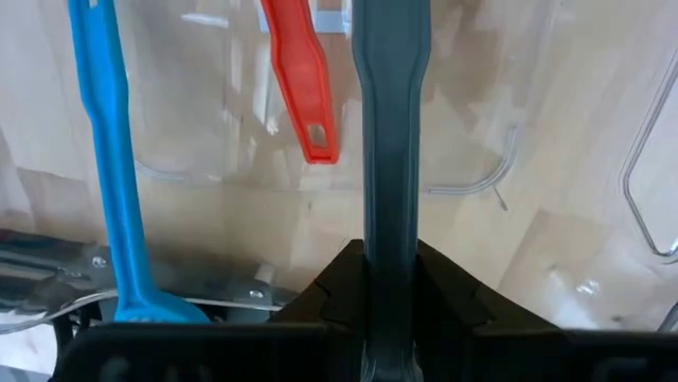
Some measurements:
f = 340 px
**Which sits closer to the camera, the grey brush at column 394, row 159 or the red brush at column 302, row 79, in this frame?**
The grey brush

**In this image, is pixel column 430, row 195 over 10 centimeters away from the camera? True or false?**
True

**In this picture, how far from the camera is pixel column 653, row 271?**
22.2 centimeters

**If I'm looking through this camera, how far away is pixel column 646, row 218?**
20.3 centimeters

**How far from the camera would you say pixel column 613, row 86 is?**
16.8 centimeters

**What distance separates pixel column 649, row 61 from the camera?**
16.2 centimeters

